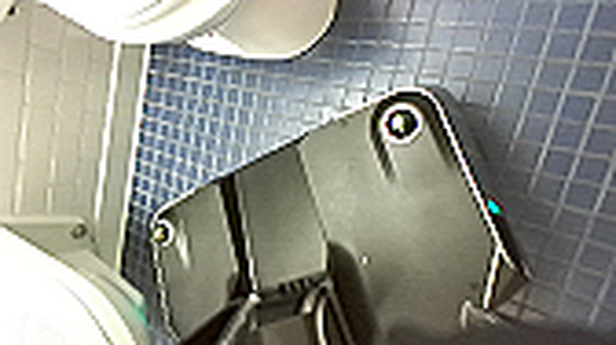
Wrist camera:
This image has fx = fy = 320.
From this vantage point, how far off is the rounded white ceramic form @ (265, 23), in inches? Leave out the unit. 27.6
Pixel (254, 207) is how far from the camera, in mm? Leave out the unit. 645
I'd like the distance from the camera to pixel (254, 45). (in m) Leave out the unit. 0.774
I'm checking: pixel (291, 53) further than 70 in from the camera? no
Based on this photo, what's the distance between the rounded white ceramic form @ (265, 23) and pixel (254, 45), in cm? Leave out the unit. 8.3
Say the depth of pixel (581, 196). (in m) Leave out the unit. 0.596
